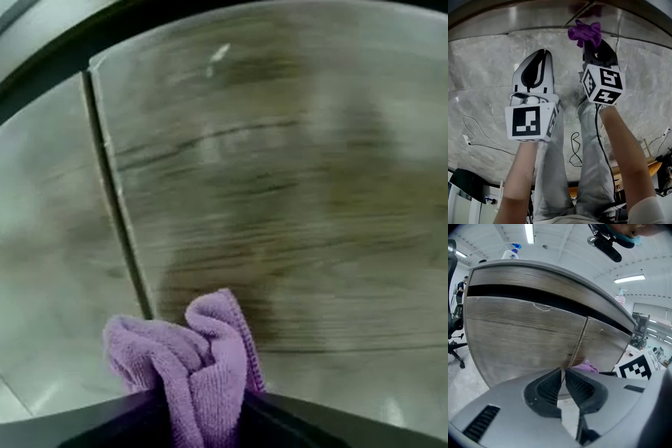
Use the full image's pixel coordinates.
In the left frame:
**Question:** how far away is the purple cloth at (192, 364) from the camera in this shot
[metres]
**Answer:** 0.082

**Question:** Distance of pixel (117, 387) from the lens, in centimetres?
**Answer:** 17.0

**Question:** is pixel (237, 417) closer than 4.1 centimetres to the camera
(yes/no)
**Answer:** no

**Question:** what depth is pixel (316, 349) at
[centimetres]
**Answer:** 12.7

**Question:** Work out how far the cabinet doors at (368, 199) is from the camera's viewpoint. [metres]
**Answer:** 0.106

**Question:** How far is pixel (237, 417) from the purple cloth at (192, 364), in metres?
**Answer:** 0.029

